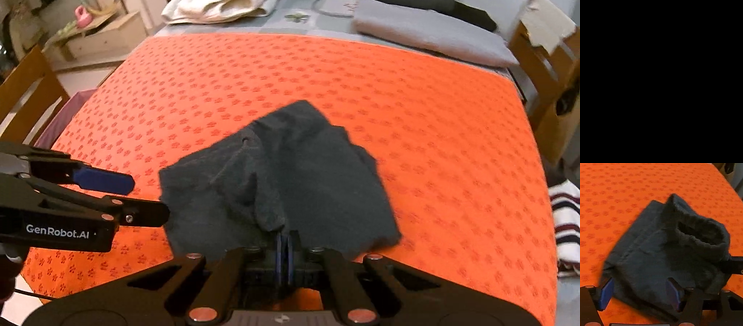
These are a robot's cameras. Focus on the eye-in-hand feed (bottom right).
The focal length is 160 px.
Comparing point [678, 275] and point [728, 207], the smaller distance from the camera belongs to point [678, 275].
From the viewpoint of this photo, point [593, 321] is 0.06 m away.
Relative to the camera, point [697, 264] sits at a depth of 0.20 m.
